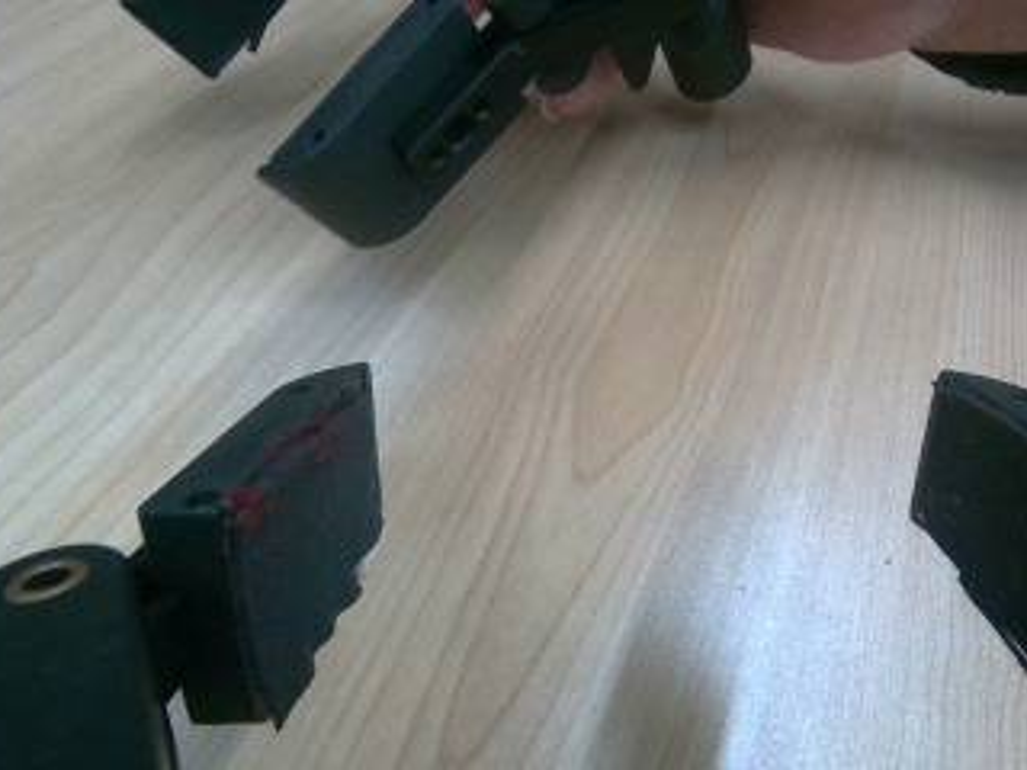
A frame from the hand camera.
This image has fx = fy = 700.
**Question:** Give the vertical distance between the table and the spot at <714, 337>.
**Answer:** 0.00 m.

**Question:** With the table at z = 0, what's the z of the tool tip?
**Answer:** 0.03 m.

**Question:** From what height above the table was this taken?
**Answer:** 0.13 m.

